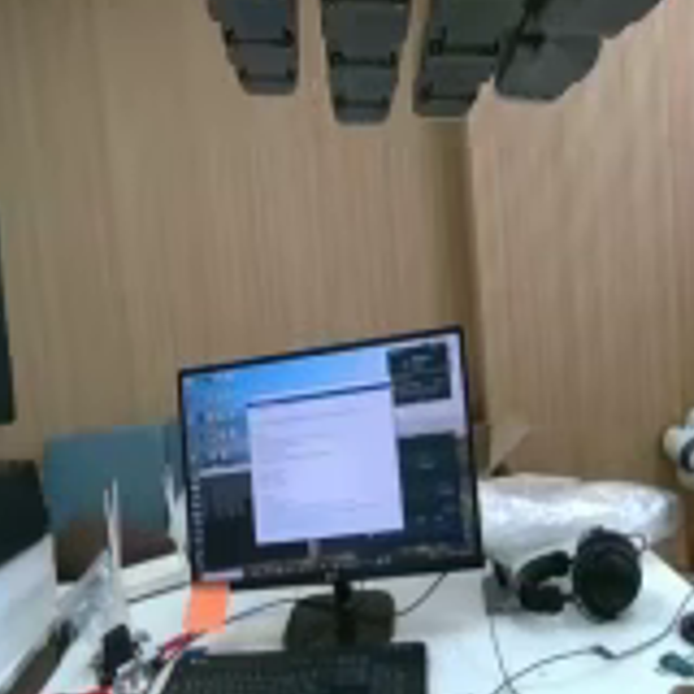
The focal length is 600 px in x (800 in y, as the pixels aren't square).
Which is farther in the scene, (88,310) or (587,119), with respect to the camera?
(88,310)

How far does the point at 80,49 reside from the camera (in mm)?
2666

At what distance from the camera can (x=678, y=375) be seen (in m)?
2.530

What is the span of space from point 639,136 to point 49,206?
8.561ft

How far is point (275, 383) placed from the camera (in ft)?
3.569

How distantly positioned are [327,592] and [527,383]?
1545mm

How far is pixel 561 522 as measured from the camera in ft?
3.601

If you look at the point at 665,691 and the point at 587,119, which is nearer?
the point at 665,691

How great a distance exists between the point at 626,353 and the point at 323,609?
188.0 centimetres

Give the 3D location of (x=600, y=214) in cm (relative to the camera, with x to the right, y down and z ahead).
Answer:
(104.1, -41.0, 247.4)

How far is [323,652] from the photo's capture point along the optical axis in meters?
0.993

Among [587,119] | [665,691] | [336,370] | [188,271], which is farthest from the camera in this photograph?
[188,271]

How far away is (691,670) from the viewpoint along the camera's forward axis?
0.857 m

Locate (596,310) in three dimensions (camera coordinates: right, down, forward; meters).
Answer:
(1.033, -0.115, 2.496)

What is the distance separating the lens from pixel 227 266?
8.927ft

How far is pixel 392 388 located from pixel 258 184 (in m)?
1.815

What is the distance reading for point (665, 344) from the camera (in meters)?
2.519

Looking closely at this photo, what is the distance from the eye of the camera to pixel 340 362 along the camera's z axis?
107.3cm

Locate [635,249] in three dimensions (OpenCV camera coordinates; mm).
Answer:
(1192, -304, 2491)

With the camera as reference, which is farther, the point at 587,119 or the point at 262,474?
the point at 587,119

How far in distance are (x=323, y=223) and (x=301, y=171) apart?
0.202 meters

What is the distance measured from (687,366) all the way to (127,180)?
2586mm

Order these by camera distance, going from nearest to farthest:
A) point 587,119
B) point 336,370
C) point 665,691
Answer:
point 665,691 < point 336,370 < point 587,119
